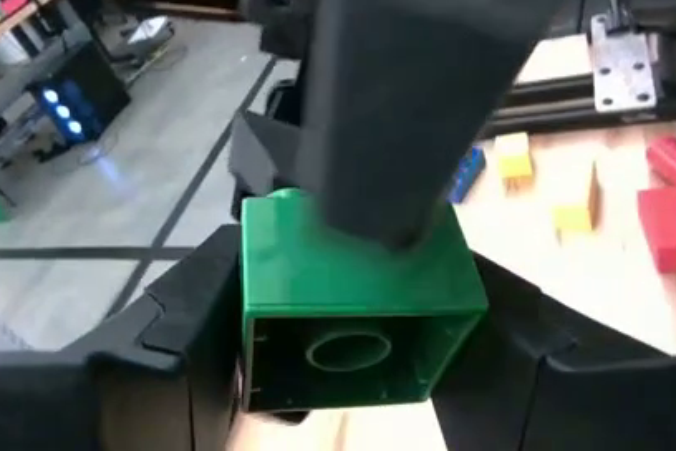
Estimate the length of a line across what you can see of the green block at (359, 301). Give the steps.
True size ≈ 3.3 cm
Edge pixels: (242, 301), (487, 301)
Apparent size = 487 − 242 = 245 px
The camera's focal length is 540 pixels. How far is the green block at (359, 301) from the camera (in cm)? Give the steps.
Depth = focal length × true size ÷ apparent size = 540 × 3.3 ÷ 245 = 7.3 cm
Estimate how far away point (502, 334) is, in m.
0.066
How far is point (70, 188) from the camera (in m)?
3.086
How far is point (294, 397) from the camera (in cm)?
8.8
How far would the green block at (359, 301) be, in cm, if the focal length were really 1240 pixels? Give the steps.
Depth = focal length × true size ÷ apparent size = 1240 × 3.3 ÷ 245 = 16.7 cm
